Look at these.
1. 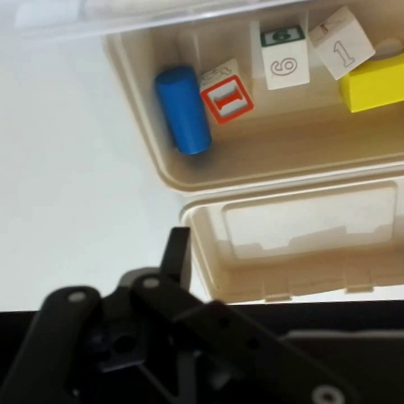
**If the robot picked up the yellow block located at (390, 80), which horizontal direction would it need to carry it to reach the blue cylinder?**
left

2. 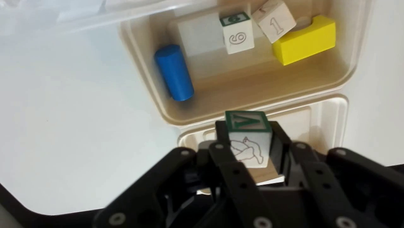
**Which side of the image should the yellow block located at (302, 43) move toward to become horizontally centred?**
left

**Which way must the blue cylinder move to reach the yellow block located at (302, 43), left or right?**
right

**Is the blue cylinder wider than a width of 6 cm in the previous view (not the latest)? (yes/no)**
no

